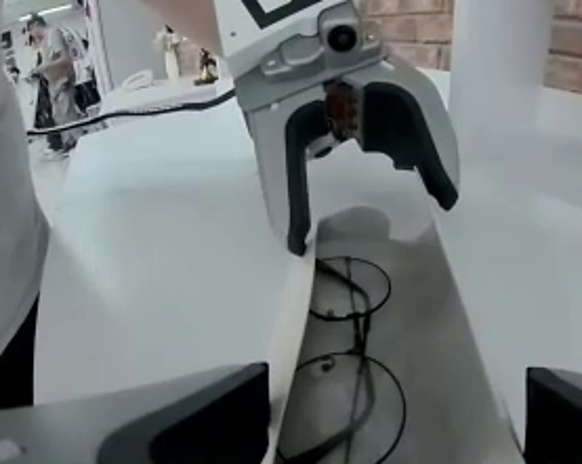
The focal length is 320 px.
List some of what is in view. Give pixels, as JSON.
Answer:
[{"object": "glasses", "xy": [341, 410]}]

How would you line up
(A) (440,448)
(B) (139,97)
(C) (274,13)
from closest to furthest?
(A) (440,448) < (C) (274,13) < (B) (139,97)

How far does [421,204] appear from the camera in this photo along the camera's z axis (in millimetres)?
250

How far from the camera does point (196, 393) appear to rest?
7.1cm

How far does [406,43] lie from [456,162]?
1.947 ft

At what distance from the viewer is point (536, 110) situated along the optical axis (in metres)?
0.346

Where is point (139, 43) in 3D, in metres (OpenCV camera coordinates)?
(-1.099, -1.235, 2.011)

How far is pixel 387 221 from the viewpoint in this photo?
0.780ft

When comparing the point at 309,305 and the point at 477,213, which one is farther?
the point at 477,213

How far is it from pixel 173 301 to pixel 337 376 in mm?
125

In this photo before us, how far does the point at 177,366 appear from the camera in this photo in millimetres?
172

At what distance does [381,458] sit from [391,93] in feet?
0.661

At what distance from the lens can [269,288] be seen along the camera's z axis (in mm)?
206

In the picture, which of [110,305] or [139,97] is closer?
[110,305]

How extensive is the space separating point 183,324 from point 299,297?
7.4 centimetres

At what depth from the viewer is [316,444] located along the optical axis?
11.7 centimetres

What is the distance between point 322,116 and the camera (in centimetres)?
20.3

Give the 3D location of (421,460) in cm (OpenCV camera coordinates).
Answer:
(4.3, 8.9, 9.9)
